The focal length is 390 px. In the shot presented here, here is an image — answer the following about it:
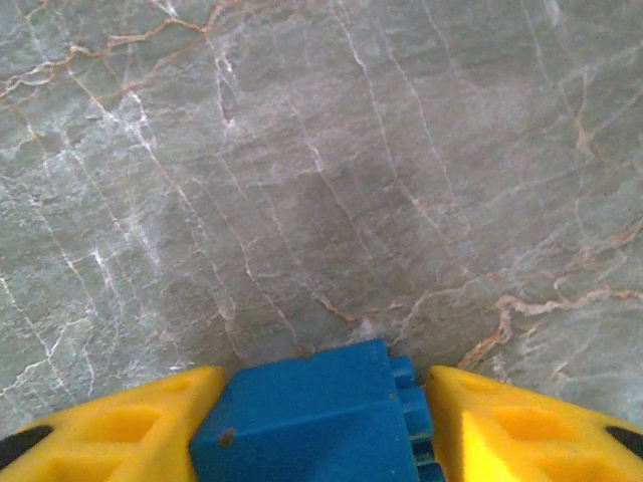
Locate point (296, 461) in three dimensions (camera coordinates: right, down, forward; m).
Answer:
(-0.005, 0.039, 0.067)

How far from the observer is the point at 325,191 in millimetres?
95

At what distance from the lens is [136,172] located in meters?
0.098

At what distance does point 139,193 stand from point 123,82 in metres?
0.027

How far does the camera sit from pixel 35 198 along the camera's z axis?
0.100 m

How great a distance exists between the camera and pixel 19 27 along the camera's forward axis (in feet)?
0.317

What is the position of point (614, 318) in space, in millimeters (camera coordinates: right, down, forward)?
(69, 19, 92)

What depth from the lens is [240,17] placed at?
93mm

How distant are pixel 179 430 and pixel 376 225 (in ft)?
0.193

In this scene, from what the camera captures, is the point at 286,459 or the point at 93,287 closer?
the point at 286,459

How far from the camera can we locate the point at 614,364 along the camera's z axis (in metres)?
0.093

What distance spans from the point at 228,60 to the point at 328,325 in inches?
2.71

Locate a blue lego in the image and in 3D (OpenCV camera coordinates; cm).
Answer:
(311, 416), at (-0.2, 3.1, 6.8)

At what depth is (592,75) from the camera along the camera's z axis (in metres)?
0.089

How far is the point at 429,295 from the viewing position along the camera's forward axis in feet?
0.312

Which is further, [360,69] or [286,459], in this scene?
[360,69]

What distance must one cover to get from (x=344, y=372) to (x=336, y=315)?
1.7cm
